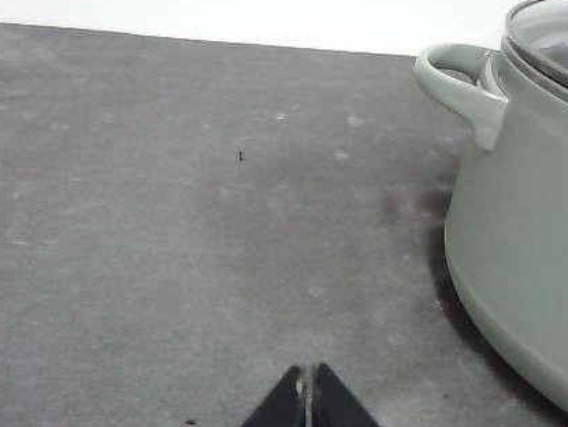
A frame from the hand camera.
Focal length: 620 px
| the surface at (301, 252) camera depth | 14.5 inches |
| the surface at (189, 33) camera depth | 28.6 inches |
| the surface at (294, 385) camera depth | 4.5 inches |
